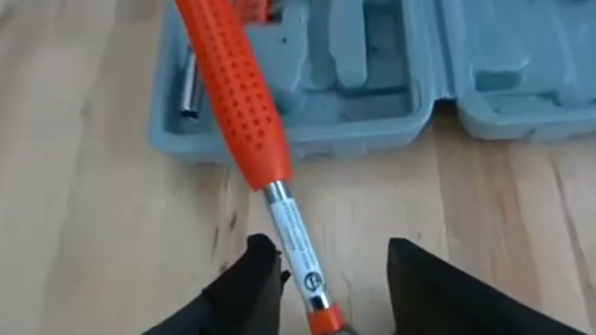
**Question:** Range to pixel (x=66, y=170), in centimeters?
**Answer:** around 21.4 cm

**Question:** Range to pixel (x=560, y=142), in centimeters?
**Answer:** around 17.0 cm

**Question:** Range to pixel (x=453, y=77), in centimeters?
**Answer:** around 16.6 cm

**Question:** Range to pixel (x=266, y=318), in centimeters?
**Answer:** around 7.8 cm

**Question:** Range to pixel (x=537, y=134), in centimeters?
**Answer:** around 16.2 cm

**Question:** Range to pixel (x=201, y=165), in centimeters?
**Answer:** around 19.9 cm

